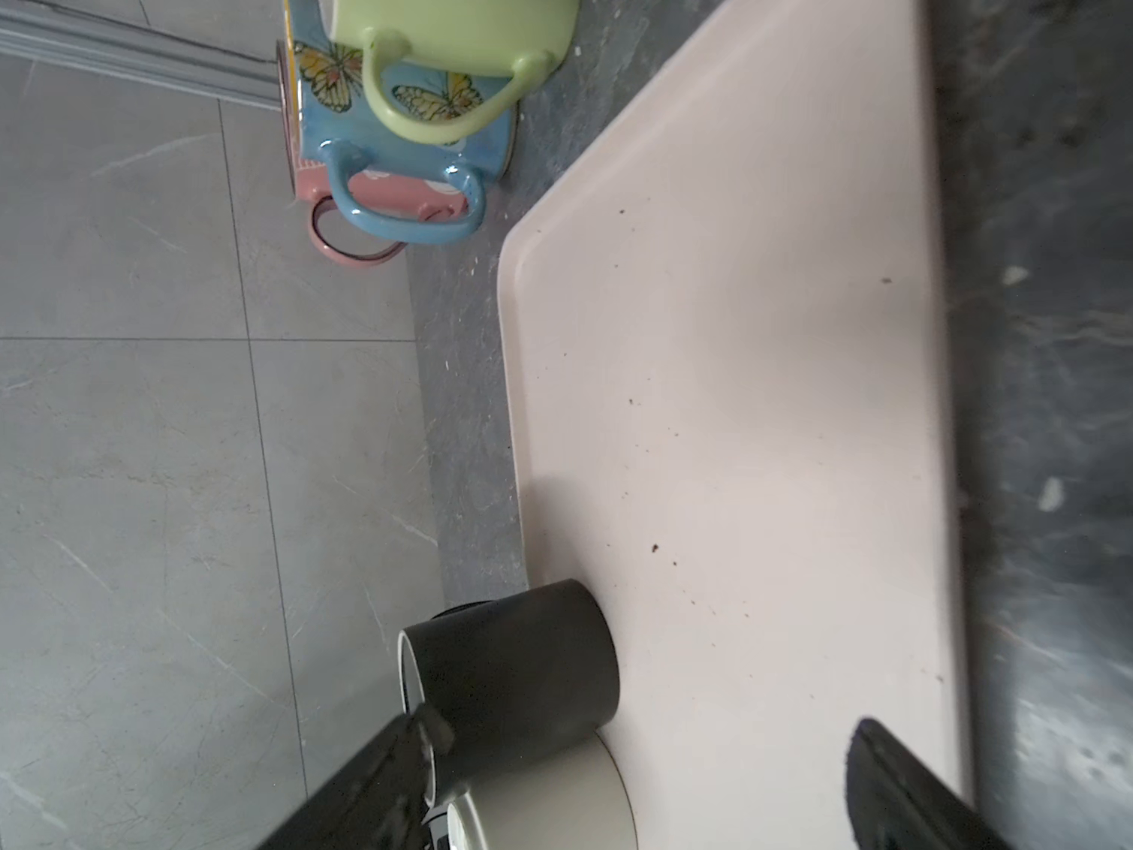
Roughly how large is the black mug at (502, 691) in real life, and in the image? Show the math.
True span: about 9.6 cm
Opposite edges: (422, 712), (616, 663)
Span in pixels = sqrt((616 - 422)^2 + (712 - 663)^2) = 200 px
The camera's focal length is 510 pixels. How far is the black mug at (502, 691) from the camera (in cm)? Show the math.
Depth = focal length * true span / span in pixels = 510 * 9.6 / 200 = 24.5 cm
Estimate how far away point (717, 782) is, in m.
0.21
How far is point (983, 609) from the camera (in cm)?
12.2
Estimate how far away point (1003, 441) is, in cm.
11.4
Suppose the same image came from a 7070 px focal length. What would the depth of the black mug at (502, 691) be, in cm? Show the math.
Depth = focal length * true span / span in pixels = 7070 * 9.6 / 200 = 339.4 cm
